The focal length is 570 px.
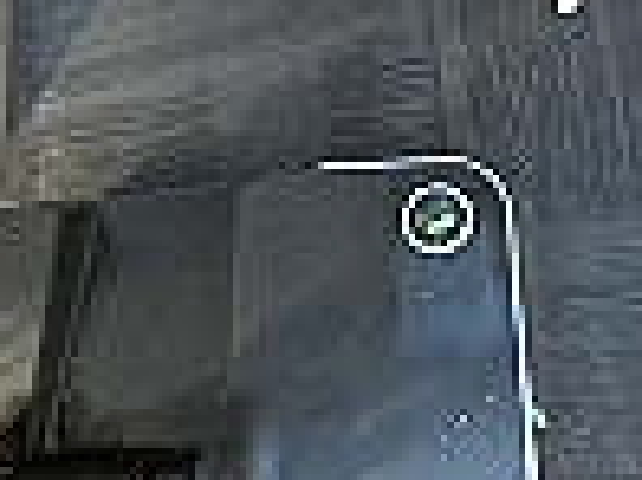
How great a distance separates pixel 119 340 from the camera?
1.743ft

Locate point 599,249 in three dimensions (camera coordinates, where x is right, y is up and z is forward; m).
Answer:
(0.320, -0.011, 0.637)

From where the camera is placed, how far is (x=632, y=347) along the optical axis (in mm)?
611

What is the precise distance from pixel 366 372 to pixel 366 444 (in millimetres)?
51

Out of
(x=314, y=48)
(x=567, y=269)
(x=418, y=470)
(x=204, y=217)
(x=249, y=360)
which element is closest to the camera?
(x=418, y=470)

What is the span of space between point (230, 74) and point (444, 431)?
1.979 feet

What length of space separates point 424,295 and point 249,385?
15.6 cm

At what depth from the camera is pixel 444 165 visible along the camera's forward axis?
44.6 centimetres

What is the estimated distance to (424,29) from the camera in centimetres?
74.1

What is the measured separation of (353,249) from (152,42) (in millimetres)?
585

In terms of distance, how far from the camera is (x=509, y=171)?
68.1 cm

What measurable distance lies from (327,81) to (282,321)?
42.5 centimetres

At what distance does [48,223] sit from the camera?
0.557 meters

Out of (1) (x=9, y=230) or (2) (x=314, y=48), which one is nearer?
(1) (x=9, y=230)

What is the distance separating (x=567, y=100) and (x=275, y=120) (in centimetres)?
37.6

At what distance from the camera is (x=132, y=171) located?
0.842 meters

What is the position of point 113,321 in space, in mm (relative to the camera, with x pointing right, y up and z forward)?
(-196, -77, 542)

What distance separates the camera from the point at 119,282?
55.6 centimetres

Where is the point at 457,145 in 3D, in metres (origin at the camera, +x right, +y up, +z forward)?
(0.171, 0.118, 0.706)

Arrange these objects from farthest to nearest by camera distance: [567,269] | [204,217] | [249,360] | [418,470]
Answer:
[567,269] > [204,217] > [249,360] > [418,470]

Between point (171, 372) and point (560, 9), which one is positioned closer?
point (171, 372)

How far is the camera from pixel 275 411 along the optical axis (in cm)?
43.6

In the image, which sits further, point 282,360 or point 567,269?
point 567,269
